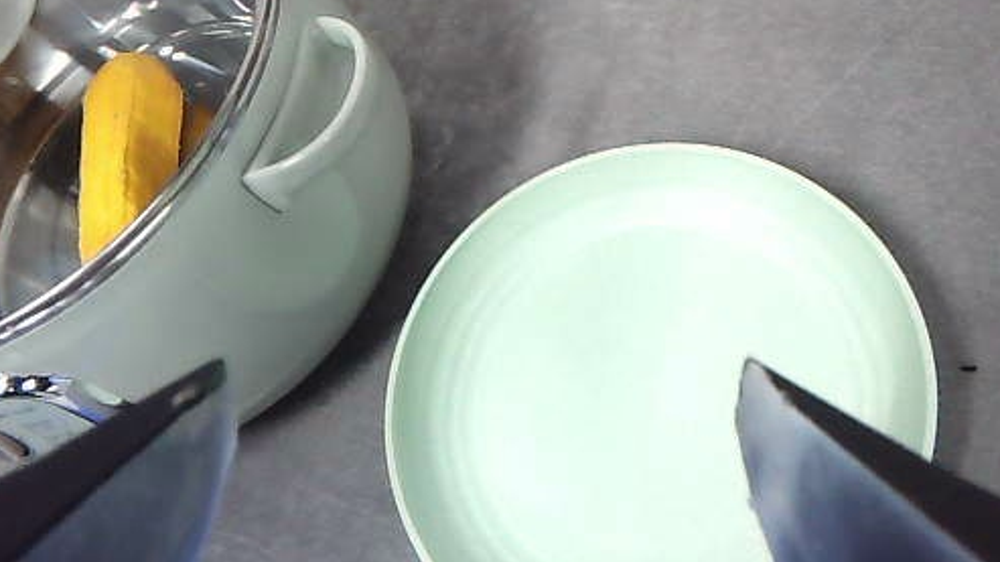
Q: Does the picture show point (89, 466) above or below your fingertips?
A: Below
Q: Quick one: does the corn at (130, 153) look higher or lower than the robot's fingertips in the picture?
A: Higher
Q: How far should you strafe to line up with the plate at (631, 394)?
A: Right: 5.7 cm
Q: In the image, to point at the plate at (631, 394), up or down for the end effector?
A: Down
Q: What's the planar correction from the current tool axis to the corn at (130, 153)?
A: Left: 15.6 cm and down: 5.2 cm
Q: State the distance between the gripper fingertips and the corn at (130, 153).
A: 31.6 cm
